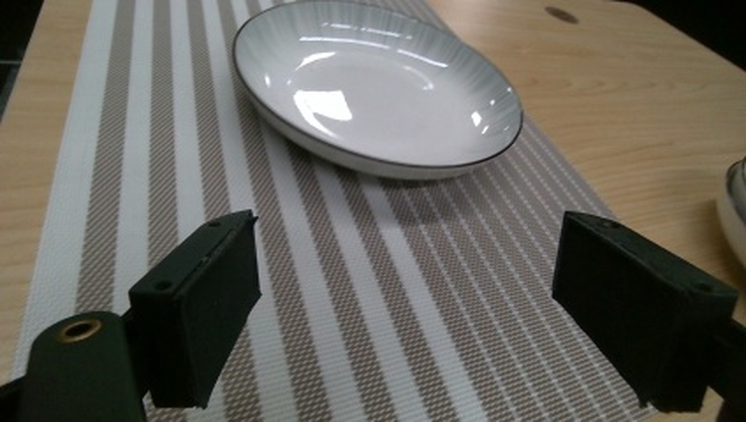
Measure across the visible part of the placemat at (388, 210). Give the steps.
Real size ≈ 30.0 cm
Opposite edges: (48, 210), (607, 210)
Size in the image = 607 − 48 = 559 px
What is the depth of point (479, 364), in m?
0.16
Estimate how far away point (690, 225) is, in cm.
25.9
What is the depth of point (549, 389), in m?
0.16
